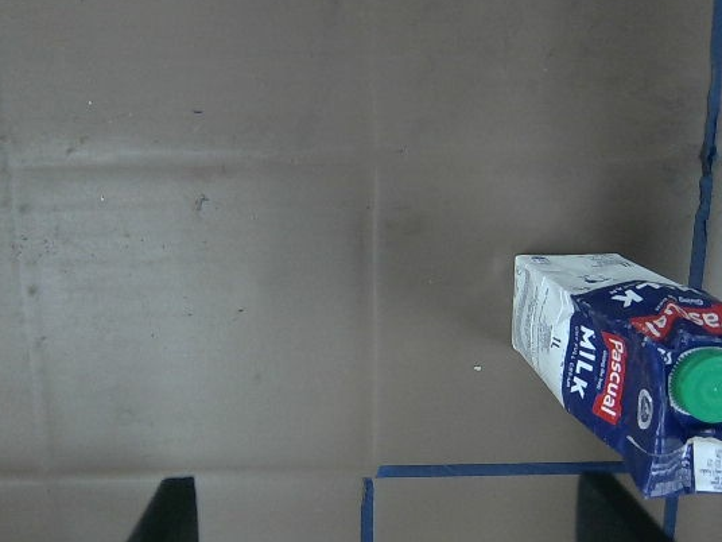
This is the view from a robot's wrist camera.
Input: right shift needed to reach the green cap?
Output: Yes
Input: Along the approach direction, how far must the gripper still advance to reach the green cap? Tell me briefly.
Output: Around 105 mm to go.
